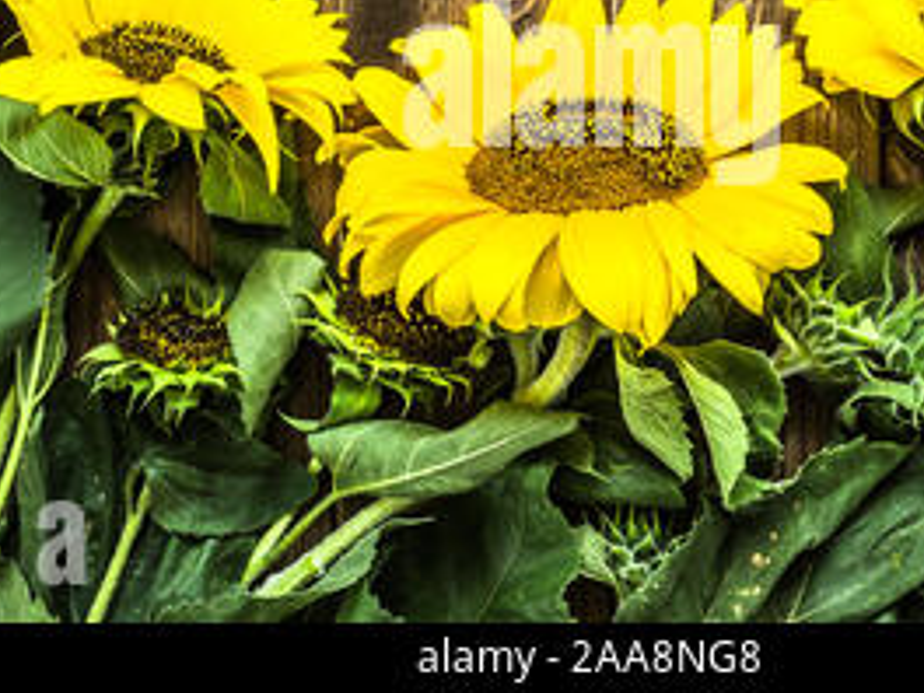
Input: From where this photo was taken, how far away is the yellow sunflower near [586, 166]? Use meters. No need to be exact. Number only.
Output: 0.72
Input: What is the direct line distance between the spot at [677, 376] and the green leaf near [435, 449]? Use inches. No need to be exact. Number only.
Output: 3
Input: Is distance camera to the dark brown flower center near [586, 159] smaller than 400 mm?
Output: no
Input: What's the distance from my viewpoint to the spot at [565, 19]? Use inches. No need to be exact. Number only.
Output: 30
